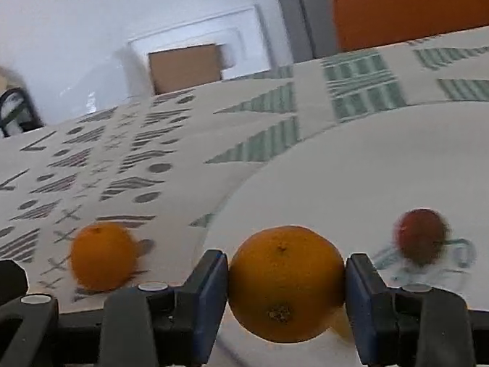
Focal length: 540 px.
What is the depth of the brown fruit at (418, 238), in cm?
26.0
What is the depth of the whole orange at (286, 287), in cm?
13.5
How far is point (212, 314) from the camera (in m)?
0.106
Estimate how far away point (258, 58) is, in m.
1.792
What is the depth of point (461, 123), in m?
0.303
